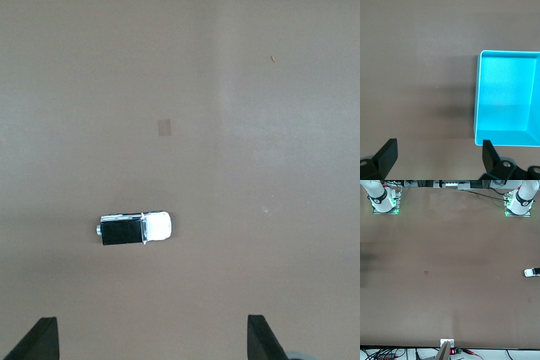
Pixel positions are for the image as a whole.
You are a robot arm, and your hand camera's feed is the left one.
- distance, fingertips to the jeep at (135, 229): 398 millimeters
